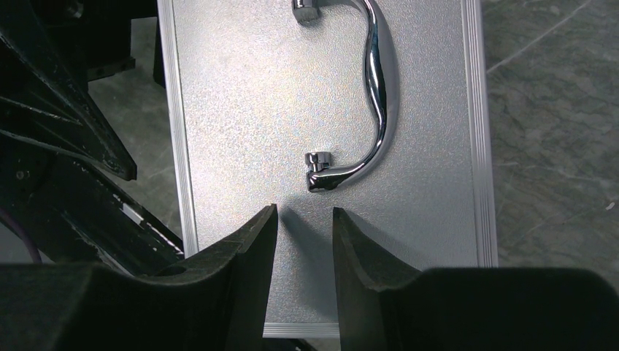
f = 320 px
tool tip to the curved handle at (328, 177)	2.1 cm
